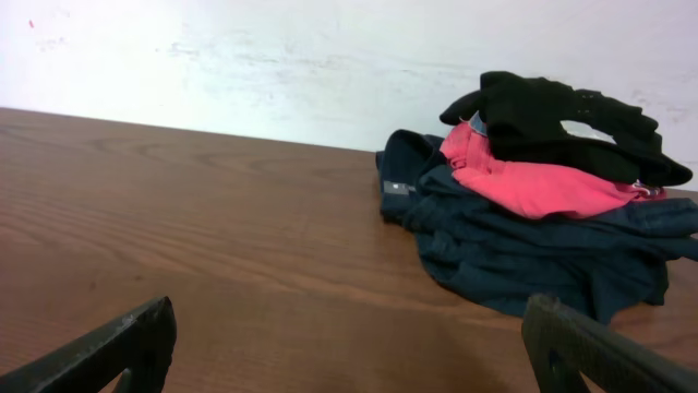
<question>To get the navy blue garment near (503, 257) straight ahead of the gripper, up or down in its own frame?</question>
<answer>down</answer>
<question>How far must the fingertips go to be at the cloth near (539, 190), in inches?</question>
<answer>roughly 11.6 in</answer>
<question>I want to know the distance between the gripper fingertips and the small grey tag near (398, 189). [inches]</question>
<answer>roughly 13.3 in</answer>
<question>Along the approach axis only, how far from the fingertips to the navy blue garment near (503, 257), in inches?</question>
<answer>roughly 8.5 in</answer>
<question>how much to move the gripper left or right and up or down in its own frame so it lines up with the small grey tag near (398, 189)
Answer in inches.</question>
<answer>right by 2.4 in / down by 3.9 in</answer>
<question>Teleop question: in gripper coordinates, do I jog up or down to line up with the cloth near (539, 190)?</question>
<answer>down</answer>
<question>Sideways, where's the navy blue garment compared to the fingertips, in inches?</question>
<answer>right by 6.0 in</answer>
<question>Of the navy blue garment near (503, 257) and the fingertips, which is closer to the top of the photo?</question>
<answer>the navy blue garment near (503, 257)</answer>
